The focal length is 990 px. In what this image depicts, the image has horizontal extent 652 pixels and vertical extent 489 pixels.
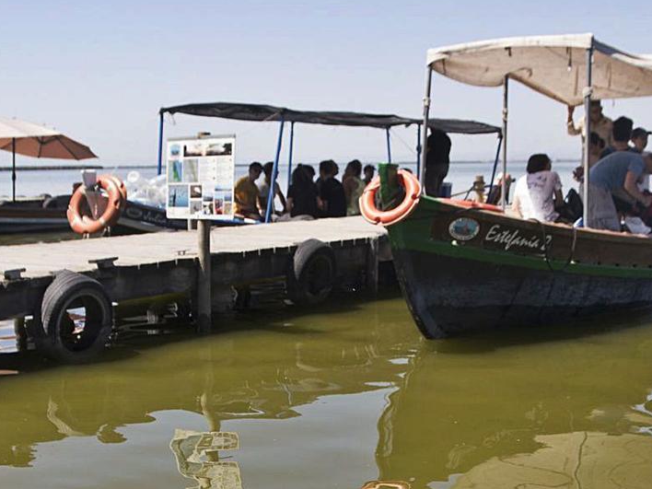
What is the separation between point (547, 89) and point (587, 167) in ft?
9.99

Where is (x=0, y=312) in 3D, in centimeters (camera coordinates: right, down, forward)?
(-268, 56, 811)

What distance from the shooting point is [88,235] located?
1483 cm

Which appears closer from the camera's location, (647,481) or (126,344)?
(647,481)

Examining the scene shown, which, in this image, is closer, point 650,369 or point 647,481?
point 647,481

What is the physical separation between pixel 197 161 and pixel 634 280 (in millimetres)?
4948

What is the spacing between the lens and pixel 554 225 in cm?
914

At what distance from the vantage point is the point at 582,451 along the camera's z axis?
244 inches

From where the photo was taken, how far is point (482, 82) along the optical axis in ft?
37.4

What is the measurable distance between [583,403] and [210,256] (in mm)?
4279

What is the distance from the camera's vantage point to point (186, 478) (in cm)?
560

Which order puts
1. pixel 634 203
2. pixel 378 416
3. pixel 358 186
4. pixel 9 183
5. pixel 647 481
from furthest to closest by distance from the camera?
pixel 9 183 → pixel 358 186 → pixel 634 203 → pixel 378 416 → pixel 647 481

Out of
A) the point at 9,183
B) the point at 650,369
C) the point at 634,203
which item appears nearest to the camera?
the point at 650,369

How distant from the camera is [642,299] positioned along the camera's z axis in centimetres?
1087

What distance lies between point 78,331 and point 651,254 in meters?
6.06

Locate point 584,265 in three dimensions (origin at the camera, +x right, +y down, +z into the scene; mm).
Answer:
(2504, 205, 9679)

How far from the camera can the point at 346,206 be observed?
653 inches

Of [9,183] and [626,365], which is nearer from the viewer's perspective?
[626,365]

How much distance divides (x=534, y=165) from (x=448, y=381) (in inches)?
116

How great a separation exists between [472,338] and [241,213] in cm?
733

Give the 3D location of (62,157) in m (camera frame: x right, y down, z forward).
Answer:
(-6.49, -2.15, 24.21)

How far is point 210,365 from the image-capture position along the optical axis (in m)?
8.63

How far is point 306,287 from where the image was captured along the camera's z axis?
1137cm
